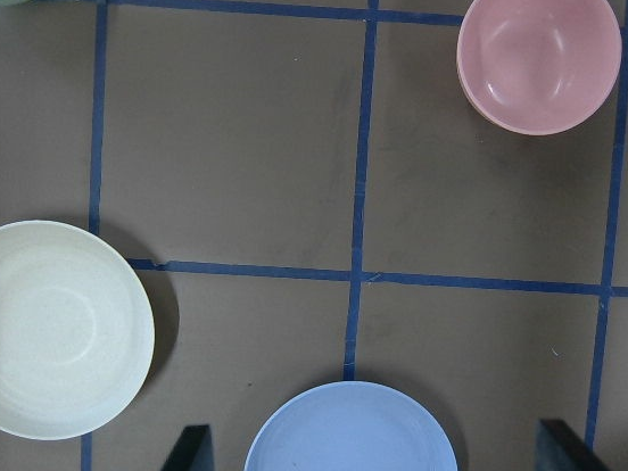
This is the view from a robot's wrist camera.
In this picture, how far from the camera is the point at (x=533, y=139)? about 48.9 centimeters
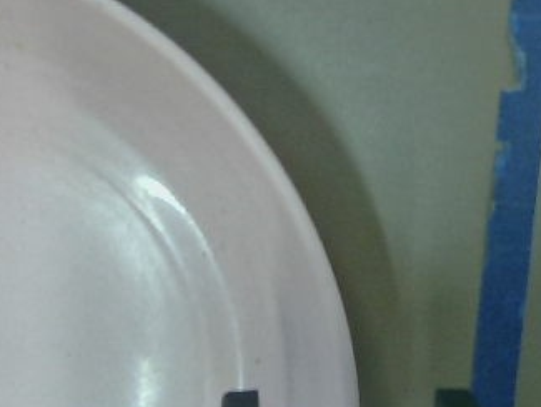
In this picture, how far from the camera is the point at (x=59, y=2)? about 16.4 centimeters
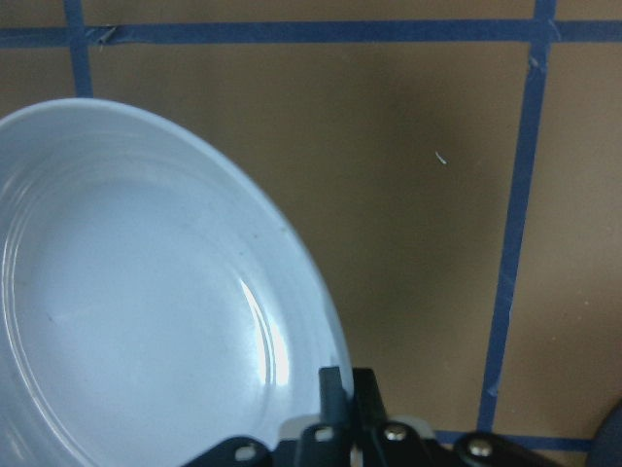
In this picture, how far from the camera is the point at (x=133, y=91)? about 25.3 centimeters
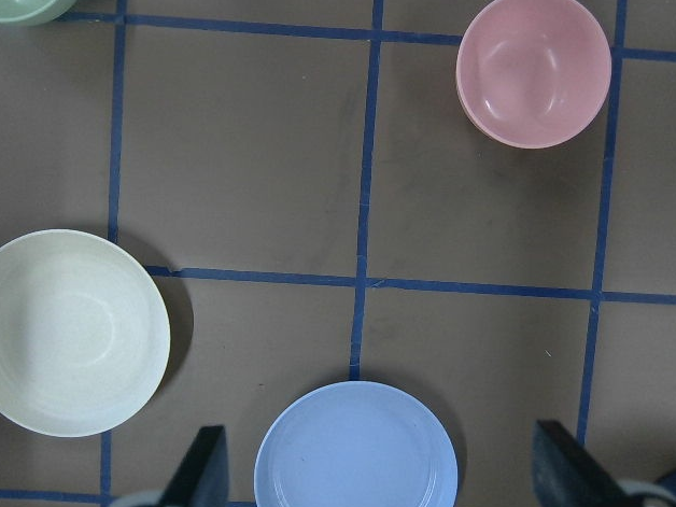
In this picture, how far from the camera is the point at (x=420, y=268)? about 50.1 centimeters
